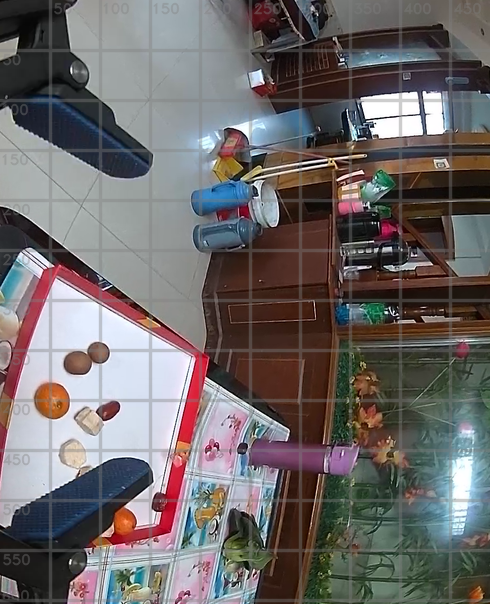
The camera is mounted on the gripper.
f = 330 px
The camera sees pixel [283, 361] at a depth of 63 inches.
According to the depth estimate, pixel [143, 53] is 54 inches from the camera.
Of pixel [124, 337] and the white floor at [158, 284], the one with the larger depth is the white floor at [158, 284].
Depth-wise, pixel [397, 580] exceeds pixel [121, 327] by 24 inches.
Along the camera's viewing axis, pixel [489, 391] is 46 inches out.
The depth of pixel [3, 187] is 32 inches.
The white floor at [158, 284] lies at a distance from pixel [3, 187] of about 33 inches.
